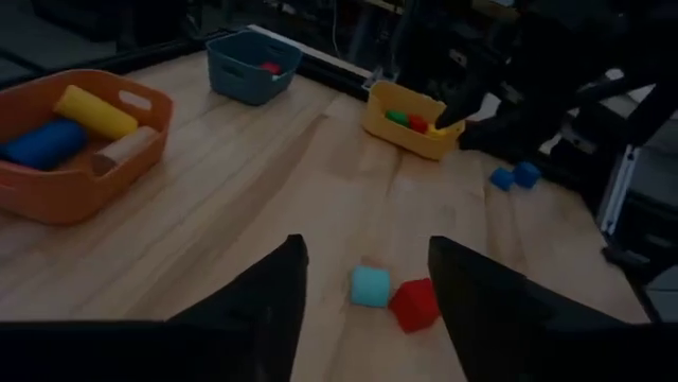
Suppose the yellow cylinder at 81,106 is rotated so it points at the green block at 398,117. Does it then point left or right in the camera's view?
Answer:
right
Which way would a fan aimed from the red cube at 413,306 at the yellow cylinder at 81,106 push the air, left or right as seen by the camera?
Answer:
left
